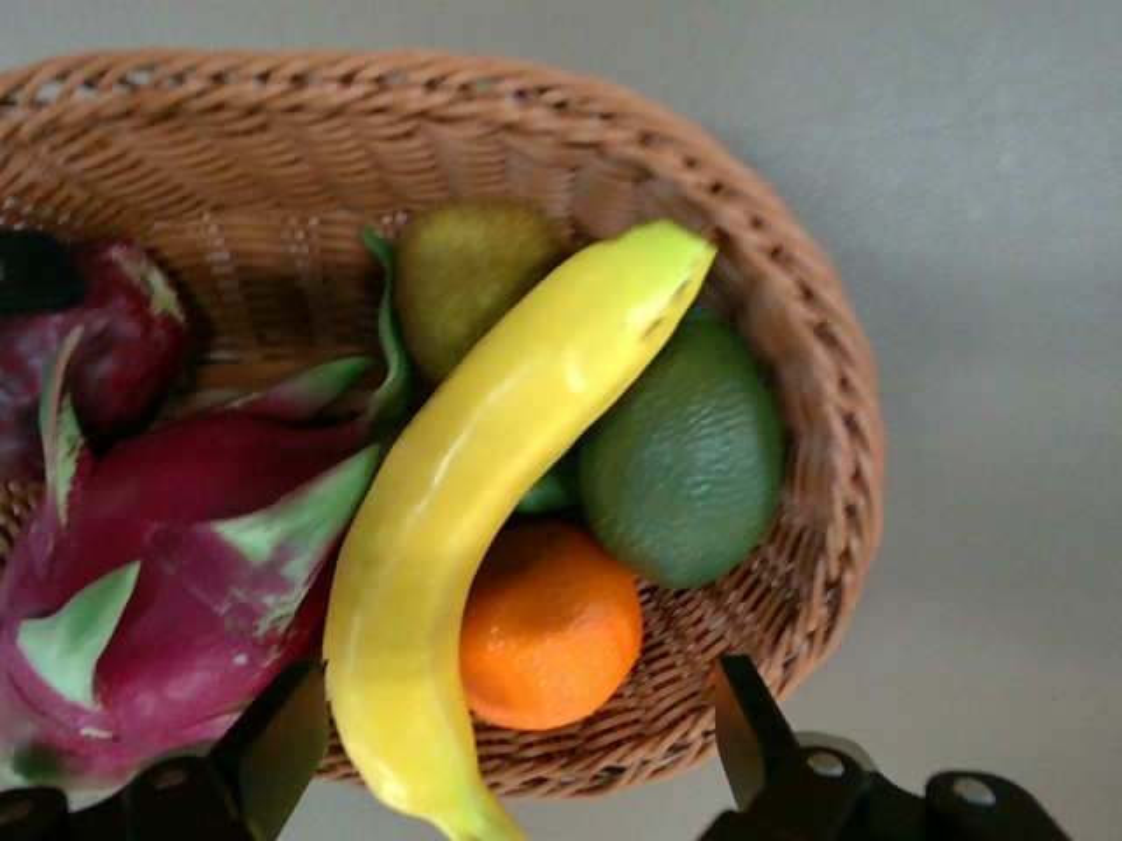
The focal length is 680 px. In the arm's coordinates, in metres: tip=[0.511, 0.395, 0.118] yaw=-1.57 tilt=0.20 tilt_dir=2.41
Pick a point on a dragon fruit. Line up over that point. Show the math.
Dragon fruit: pixel (176, 563)
Where the gripper would land: (556, 552)
Error right in the picture ≈ -0.105 m
Error up in the picture ≈ 0.011 m
Picture right, in the arm's axes = (cos(yaw), sin(yaw)) = (cos(-1.57), sin(-1.57)) = (0.001, -1.000)
Picture up, in the arm's axes = (-sin(yaw), cos(yaw)) = (1.000, 0.001)
Move = error right × picture right + error up × picture up = -0.105 × (0.001, -1.000) + 0.011 × (1.000, 0.001) = (0.011, 0.105) m
Target = tip + move = (0.511, 0.395) + (0.011, 0.105) = (0.522, 0.500) m
Distance to move = √(0.011² + 0.105²) = 0.106 m
Lined up to begin with (within 0.02 m)? 0.106 ≥ 0.02, so no
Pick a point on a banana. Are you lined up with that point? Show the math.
Banana: pixel (482, 526)
Where the gripper would land: (556, 552)
Error right in the picture ≈ -0.017 m
Error up in the picture ≈ 0.021 m
Picture right, in the arm's axes = (cos(yaw), sin(yaw)) = (cos(-1.57), sin(-1.57)) = (0.001, -1.000)
Picture up, in the arm's axes = (-sin(yaw), cos(yaw)) = (1.000, 0.001)
Move = error right × picture right + error up × picture up = -0.017 × (0.001, -1.000) + 0.021 × (1.000, 0.001) = (0.021, 0.017) m
Target = tip + move = (0.511, 0.395) + (0.021, 0.017) = (0.532, 0.412) m
Distance to move = √(0.021² + 0.017²) = 0.027 m
Lined up (within 0.02 m)? 0.027 ≥ 0.02, so no
